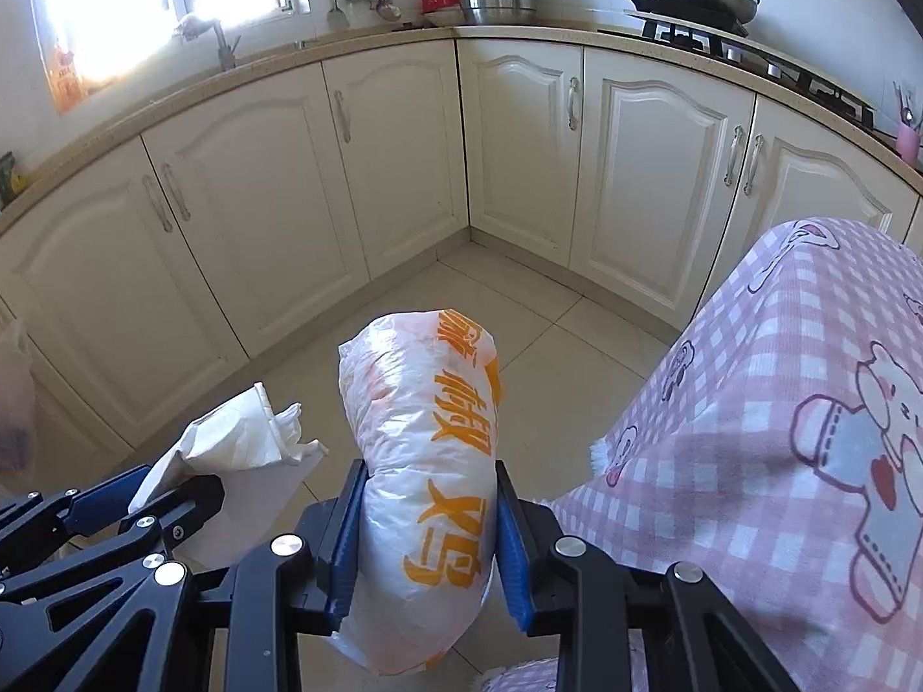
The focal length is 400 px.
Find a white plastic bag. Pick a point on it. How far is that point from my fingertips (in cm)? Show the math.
Where the fingertips would meet: pixel (428, 481), depth ≈ 12.9 cm
White plastic bag: pixel (421, 392), depth ≈ 11.2 cm
Forward = object depth - fingertip depth = 11.2 - 12.9 = -1.7 cm
Right of the fingertips ≈ -0.2 cm
Down from the fingertips ≈ -3.1 cm
Distance = √(forward² + right² + down²) = √((-1.7)² + (-0.2)² + (-3.1)²) = 3.5 cm
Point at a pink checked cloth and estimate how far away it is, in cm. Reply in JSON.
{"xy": [744, 494], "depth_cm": 10.9}
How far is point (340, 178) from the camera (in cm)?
92.5
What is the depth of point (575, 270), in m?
1.137
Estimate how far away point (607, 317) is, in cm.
111.5
